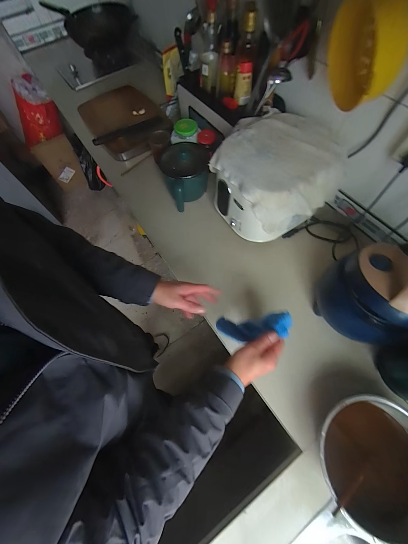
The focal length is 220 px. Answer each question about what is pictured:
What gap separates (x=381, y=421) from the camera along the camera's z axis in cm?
47.6

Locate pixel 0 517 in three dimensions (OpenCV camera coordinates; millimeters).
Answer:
(-120, 144, 130)

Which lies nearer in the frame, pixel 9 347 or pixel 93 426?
pixel 9 347

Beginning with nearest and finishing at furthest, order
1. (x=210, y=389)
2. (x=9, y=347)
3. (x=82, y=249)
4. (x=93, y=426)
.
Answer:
(x=9, y=347), (x=93, y=426), (x=210, y=389), (x=82, y=249)

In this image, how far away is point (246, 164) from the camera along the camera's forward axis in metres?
0.547

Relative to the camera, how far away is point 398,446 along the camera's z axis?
0.445 m

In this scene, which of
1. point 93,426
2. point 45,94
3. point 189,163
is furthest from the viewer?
point 45,94

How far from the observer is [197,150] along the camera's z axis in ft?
2.304

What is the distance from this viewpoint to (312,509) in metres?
0.453

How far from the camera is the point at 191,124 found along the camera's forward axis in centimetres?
76.0

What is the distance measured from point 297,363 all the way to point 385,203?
499 mm

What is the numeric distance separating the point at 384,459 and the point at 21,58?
250.6 cm

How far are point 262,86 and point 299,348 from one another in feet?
2.486

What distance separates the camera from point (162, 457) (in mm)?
295

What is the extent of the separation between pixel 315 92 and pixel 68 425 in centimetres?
88.2

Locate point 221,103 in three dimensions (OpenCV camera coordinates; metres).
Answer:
(0.051, -0.491, 0.641)

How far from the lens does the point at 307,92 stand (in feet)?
2.041

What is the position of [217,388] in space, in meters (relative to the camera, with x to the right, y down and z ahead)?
(0.023, 0.192, 0.363)

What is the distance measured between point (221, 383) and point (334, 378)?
15.20 inches

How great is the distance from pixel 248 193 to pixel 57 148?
178.1 centimetres

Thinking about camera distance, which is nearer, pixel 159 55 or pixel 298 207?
pixel 298 207

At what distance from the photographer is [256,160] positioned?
54.7 centimetres

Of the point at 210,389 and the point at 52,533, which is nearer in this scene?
the point at 52,533
